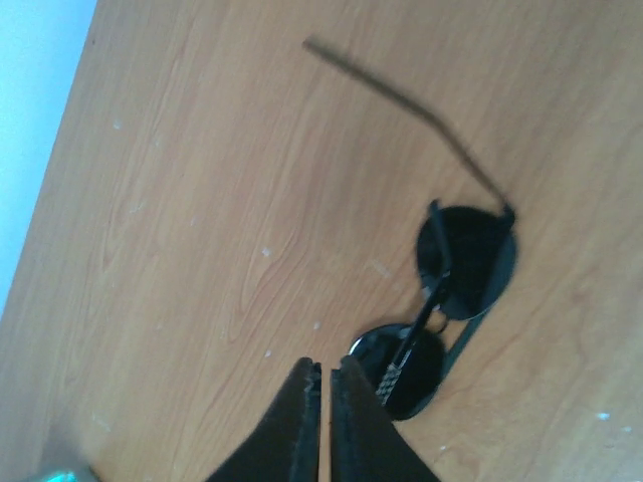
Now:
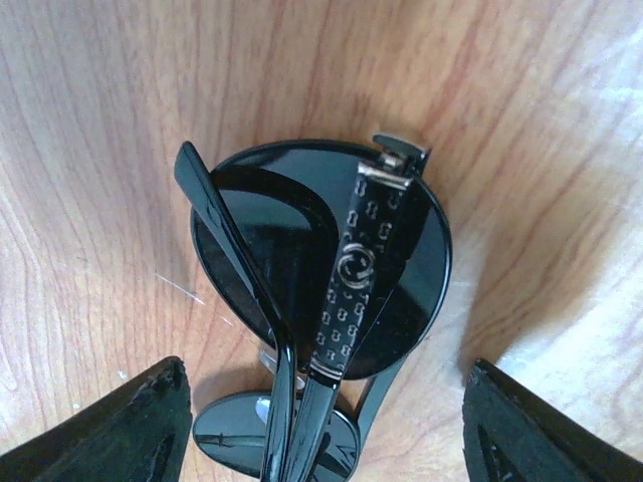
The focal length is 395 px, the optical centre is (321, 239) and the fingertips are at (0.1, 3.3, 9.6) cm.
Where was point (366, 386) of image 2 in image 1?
[462, 331]
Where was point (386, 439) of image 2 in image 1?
[460, 373]
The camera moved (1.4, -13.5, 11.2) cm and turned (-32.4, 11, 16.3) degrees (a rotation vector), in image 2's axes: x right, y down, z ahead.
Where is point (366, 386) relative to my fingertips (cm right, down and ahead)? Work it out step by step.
Same point in image 1: (462, 331)
Lens distortion: small
With the camera's turn undone = (462, 331) rotated by (32.4, -11, -16.3) degrees = (373, 70)
Disparity in y = 70 - 386 = -316 px
Pixels from centre = 70 - 239 = -169 px
Depth = (focal length * move down - pixels from centre * move ahead) / disparity = (395 * (-13.5) - (-169) * 11.2) / (-316) = (-5332.5 - (-1892.8)) / (-316) = -3439.7 / (-316) = 10.9 cm
Right of the camera = (x - centre x) * depth / focal length = (366 - 321) * 10.9 / 395 = 1.2 cm
Down from the camera = (y - centre y) * depth / focal length = (386 - 239) * 10.9 / 395 = 4.1 cm
Offset = (right, down, depth) - fingertips = (1.2, 4.1, 10.9) - (0.1, 3.3, 9.6) = (1.1, 0.8, 1.3) cm
Would closing now pinch that exact spot? maybe
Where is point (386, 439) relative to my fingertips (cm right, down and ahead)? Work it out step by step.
Same point in image 1: (460, 373)
Lens distortion: small
With the camera's turn undone = (460, 373) rotated by (32.4, -11, -16.3) degrees = (377, 112)
Disparity in y = 112 - 439 = -327 px
Pixels from centre = 112 - 239 = -127 px
Depth = (focal length * move down - pixels from centre * move ahead) / disparity = (395 * (-13.5) - (-127) * 11.2) / (-327) = (-5332.5 - (-1422.4)) / (-327) = -3910.1 / (-327) = 12.0 cm
Right of the camera = (x - centre x) * depth / focal length = (386 - 321) * 12.0 / 395 = 2.0 cm
Down from the camera = (y - centre y) * depth / focal length = (439 - 239) * 12.0 / 395 = 6.1 cm
Offset = (right, down, depth) - fingertips = (2.0, 6.1, 12.0) - (0.1, 3.3, 9.6) = (1.9, 2.8, 2.4) cm
Would closing now pinch that exact spot? no
